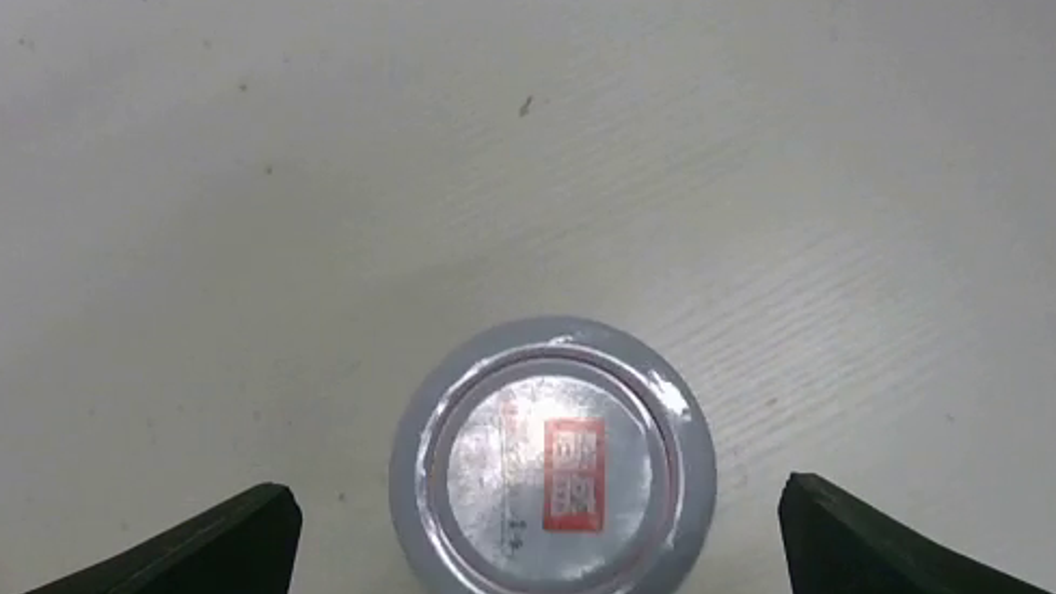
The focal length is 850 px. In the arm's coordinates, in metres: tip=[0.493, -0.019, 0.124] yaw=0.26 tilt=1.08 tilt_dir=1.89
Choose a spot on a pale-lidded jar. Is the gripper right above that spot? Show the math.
Pale-lidded jar: pixel (549, 480)
Where the gripper would land: (541, 502)
Gap right in the picture ≈ 0.002 m
Gap up in the picture ≈ 0.004 m
Picture right, in the arm's axes = (cos(yaw), sin(yaw)) = (cos(0.26), sin(0.26)) = (0.966, 0.257)
Picture up, in the arm's axes = (-sin(yaw), cos(yaw)) = (-0.257, 0.966)
Move = gap right × picture right + gap up × picture up = 0.002 × (0.966, 0.257) + 0.004 × (-0.257, 0.966) = (0.001, 0.004) m
Target = tip + move = (0.493, -0.019) + (0.001, 0.004) = (0.494, -0.015) m
Length of the move = √(0.001² + 0.004²) = 0.004 m
Lined up (within 0.02 m)? 0.004 < 0.02, so yes
